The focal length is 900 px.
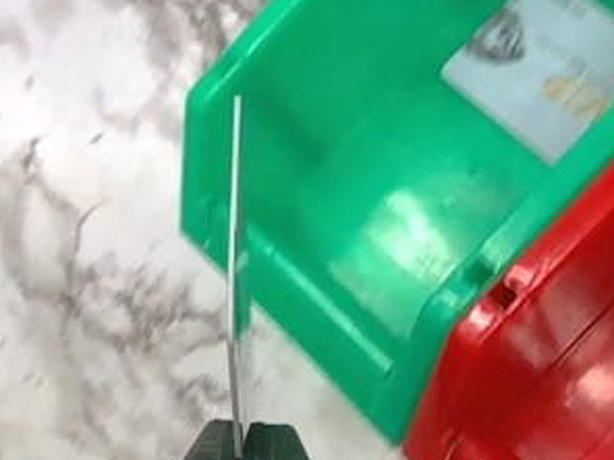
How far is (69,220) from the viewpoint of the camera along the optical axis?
1.326 ft

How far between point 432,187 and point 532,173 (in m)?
0.036

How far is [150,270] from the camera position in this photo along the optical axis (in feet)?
1.244

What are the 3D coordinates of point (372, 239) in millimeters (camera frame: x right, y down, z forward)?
(24, 4, 343)

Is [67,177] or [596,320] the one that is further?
[67,177]

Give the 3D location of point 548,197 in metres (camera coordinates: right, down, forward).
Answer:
(0.064, -0.008, 0.244)

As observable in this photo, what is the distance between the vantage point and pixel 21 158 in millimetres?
427

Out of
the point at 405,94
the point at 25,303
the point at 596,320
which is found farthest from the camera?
the point at 25,303

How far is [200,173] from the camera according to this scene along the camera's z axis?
0.316m

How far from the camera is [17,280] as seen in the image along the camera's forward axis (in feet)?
1.328

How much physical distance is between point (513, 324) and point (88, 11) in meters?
0.286

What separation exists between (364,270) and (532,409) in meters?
0.081

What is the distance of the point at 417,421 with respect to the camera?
26.7 cm

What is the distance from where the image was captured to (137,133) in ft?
1.329

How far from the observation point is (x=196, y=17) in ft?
1.357

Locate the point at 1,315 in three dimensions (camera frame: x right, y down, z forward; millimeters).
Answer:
(-138, 39, 402)

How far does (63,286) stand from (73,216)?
0.033 metres

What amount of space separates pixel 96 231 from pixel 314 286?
136 mm

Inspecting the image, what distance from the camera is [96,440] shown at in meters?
0.362

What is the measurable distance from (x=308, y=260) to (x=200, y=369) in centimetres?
6.2

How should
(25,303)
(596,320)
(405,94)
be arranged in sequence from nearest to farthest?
(596,320), (405,94), (25,303)

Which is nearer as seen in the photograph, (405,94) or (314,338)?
(314,338)

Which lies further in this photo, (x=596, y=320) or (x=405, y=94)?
(x=405, y=94)
